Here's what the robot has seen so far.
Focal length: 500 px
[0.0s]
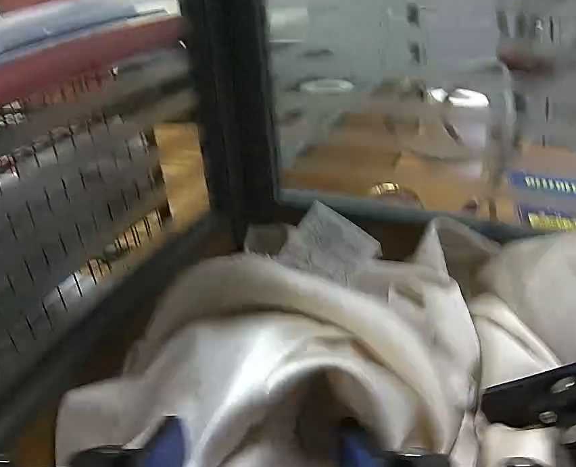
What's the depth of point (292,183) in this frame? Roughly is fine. 29 cm
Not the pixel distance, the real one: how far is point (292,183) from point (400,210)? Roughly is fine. 6 cm
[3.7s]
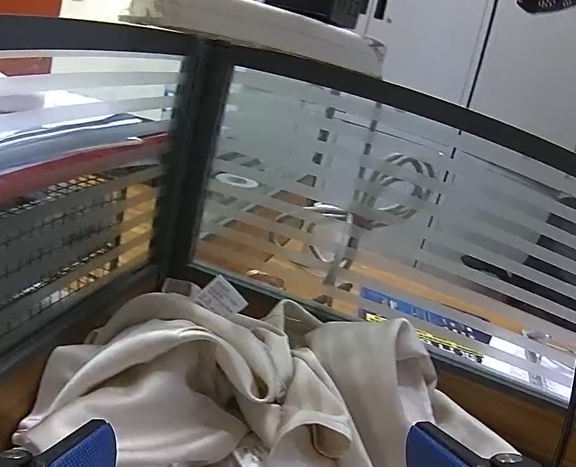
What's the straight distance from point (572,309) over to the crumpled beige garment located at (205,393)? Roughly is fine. 32 cm
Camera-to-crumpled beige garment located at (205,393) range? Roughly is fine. 32 cm
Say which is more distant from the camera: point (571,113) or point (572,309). Point (571,113)
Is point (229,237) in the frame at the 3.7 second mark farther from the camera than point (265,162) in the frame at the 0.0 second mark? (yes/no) Yes
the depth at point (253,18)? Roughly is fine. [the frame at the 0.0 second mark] 24 cm
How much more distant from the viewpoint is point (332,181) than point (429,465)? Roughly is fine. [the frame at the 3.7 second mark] 32 cm
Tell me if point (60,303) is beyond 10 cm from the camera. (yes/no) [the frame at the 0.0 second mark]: Yes
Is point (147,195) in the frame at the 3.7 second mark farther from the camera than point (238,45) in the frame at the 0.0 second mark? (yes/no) Yes
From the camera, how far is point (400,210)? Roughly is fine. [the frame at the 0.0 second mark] 27 cm
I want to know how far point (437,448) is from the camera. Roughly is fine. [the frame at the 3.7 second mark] 12 cm
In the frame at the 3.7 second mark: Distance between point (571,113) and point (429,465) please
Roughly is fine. 204 cm
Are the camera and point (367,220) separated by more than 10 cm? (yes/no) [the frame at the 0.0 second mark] Yes
